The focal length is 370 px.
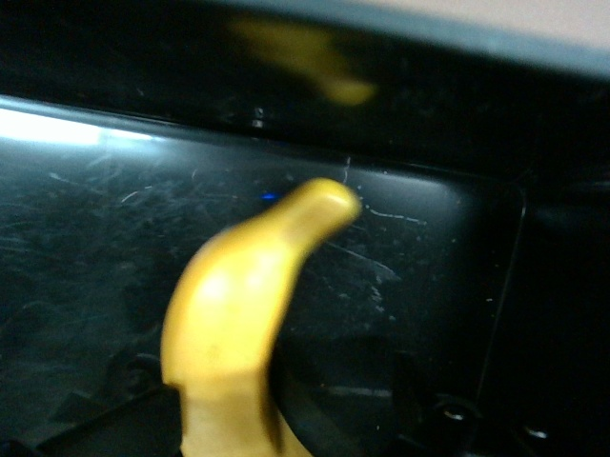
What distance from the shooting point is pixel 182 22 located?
0.268 feet

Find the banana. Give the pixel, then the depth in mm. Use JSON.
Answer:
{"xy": [239, 315], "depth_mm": 128}

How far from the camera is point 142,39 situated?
0.297ft

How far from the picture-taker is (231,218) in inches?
5.77

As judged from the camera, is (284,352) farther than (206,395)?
Yes

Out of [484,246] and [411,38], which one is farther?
[484,246]

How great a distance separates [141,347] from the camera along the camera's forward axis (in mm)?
153

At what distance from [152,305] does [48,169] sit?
6.5 cm

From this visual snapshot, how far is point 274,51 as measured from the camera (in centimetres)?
8.8

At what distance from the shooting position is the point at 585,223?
13.0 centimetres

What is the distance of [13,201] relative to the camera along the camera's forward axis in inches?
5.55

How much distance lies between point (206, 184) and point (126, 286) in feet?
0.17

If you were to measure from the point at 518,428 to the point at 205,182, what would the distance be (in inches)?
5.07

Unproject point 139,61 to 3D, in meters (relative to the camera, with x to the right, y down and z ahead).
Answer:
(-0.047, -0.048, 0.102)

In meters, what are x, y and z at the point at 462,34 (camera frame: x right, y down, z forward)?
(0.033, -0.042, 0.078)

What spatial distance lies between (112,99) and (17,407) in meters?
0.13

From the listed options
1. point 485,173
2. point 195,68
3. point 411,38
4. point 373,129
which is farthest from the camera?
point 485,173

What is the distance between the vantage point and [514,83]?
0.295ft
